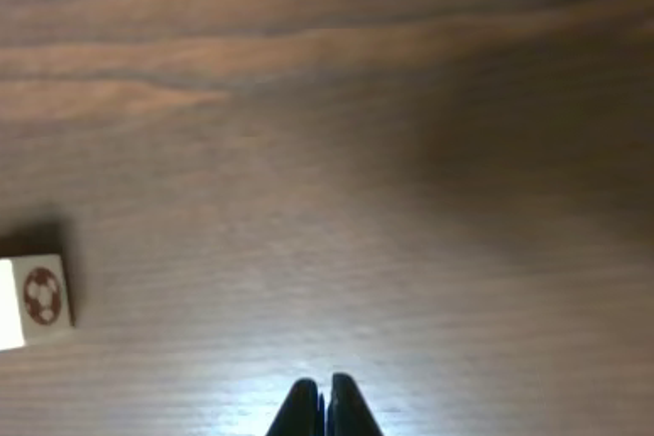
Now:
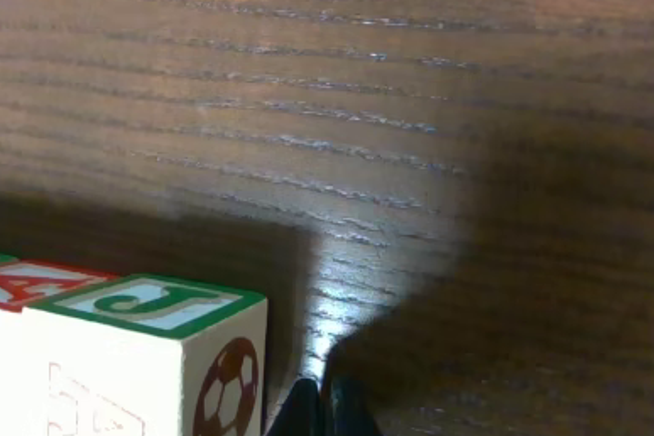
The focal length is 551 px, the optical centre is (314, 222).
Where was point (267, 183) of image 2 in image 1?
[44, 207]
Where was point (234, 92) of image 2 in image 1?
[20, 172]
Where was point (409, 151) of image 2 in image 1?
[97, 176]
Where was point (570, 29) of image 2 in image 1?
[140, 115]
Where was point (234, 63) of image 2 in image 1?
[18, 160]
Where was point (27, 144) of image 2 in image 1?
out of view
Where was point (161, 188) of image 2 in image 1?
out of view
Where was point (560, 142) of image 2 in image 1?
[149, 157]
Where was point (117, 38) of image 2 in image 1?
out of view
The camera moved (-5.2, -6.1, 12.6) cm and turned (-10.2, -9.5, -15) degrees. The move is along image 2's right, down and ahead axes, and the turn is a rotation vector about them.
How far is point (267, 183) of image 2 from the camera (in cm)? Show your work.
Same point in image 1: (44, 207)
Lens distortion: small
Without the rotation = (44, 207) rotated by (10.2, 9.5, 15) degrees = (168, 56)
Shift in y = 56 − 183 = -127 px
Pixels from centre = 56 − 222 = -166 px
Depth = (focal length × move down − pixels from centre × move ahead) ÷ shift = (551 × (-6.1) − (-166) × 12.6) ÷ (-127) = (-3361.1 − (-2091.6)) ÷ (-127) = -1269.5 ÷ (-127) = 10.0 cm
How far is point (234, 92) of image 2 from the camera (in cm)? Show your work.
Same point in image 1: (20, 172)
Lens distortion: small
Without the rotation = (20, 172) rotated by (10.2, 9.5, 15) degrees = (153, 16)
Shift in x = 153 − 234 = -81 px
Pixels from centre = 153 − 314 = -161 px
Depth = (focal length × move right − pixels from centre × move ahead) ÷ shift = (551 × (-5.2) − (-161) × 12.6) ÷ (-81) = (-2865.2 − (-2028.6)) ÷ (-81) = -836.6 ÷ (-81) = 10.3 cm
